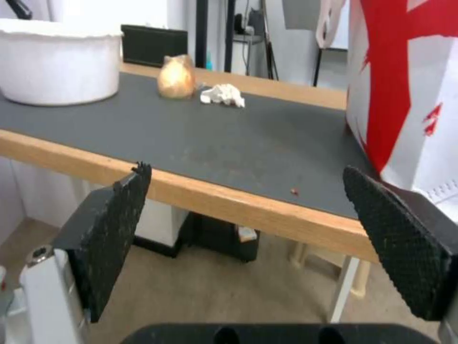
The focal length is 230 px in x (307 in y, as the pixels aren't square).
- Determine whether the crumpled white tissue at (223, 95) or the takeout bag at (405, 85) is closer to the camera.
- The takeout bag is nearer.
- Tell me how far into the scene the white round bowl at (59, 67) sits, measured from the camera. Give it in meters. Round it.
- Roughly 0.38 meters.
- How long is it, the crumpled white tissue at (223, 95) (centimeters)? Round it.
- Looks like 9 centimeters.
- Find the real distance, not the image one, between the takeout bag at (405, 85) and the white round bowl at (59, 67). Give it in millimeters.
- About 484 millimeters, straight-line.
